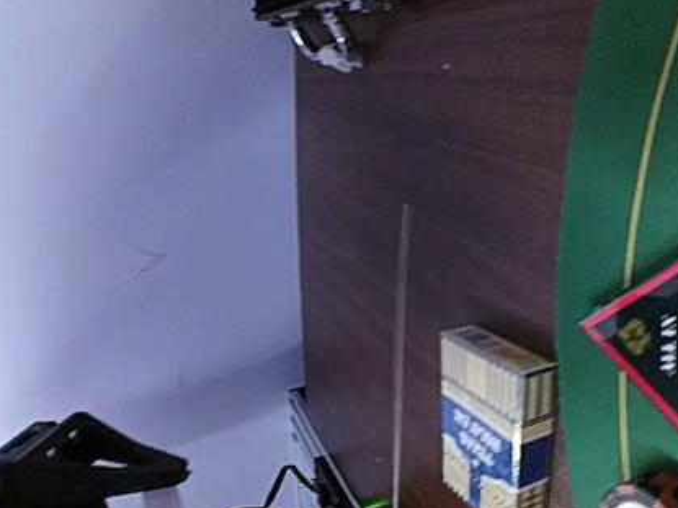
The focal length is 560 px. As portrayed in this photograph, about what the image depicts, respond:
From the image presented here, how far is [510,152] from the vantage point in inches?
9.13

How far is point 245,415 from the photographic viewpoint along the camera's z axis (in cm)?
70.2

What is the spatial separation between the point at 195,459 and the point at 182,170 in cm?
38.8

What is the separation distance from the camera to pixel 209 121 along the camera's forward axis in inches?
21.91

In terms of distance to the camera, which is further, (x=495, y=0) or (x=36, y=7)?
(x=36, y=7)

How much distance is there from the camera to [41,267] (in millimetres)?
551

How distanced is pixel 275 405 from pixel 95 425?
47.1 cm

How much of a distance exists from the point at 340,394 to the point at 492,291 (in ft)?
0.939

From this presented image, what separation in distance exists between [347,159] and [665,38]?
28.8cm

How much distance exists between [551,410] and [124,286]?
0.497 meters

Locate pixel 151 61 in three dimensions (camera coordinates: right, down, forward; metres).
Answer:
(-0.191, -0.194, 0.517)

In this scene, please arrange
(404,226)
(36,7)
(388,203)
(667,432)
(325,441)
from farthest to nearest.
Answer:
(325,441) > (36,7) > (388,203) > (404,226) > (667,432)

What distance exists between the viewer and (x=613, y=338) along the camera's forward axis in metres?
0.170

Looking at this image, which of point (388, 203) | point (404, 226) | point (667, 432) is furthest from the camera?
point (388, 203)

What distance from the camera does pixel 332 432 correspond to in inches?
22.07

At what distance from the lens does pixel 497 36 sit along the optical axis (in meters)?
0.227

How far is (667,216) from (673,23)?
6.2 centimetres

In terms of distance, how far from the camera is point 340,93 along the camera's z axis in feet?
1.358

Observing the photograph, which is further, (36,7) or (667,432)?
(36,7)

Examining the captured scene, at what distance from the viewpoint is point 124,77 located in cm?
51.3

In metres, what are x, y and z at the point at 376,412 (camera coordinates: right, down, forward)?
(0.029, 0.127, 0.432)

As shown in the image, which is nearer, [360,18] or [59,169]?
[360,18]

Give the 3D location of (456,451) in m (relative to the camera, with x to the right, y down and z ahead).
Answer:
(0.061, 0.103, 0.272)
